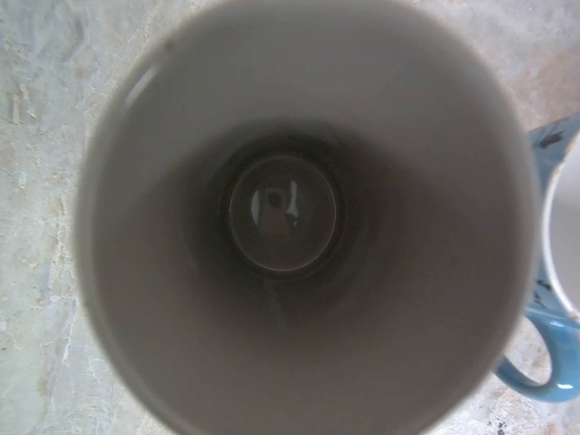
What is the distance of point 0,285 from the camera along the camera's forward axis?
16.7cm

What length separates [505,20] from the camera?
21.1 centimetres

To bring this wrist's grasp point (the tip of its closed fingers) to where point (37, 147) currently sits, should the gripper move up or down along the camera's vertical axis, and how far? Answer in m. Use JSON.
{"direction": "up", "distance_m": 0.101}

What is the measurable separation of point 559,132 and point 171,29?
228 mm

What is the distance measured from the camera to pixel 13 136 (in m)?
0.169

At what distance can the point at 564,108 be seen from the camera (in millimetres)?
217

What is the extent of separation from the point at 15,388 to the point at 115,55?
0.780 ft

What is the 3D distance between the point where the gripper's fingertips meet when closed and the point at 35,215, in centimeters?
20.4

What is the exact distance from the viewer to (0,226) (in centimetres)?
16.8

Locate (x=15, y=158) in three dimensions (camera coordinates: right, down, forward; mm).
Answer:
(-195, -39, 169)

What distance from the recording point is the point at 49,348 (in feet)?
0.558

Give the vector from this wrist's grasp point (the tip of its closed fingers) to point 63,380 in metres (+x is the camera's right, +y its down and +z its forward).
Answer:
(-0.165, 0.058, 0.078)

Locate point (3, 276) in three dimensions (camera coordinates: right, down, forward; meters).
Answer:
(-0.205, 0.039, 0.168)

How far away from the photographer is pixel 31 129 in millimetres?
171

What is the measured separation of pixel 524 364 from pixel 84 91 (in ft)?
1.336

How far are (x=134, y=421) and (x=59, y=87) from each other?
0.772 ft

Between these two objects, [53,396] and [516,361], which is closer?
[53,396]

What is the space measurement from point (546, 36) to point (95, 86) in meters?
0.361

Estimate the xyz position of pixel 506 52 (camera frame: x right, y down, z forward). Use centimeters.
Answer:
(17.9, -12.8, 21.1)

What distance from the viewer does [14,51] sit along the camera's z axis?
170 millimetres

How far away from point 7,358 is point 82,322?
0.057 m

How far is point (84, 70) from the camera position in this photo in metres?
0.175

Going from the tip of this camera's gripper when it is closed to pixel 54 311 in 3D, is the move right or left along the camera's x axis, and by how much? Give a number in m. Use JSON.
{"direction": "left", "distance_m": 0.170}

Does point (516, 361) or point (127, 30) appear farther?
point (516, 361)

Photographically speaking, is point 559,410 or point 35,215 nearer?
point 35,215
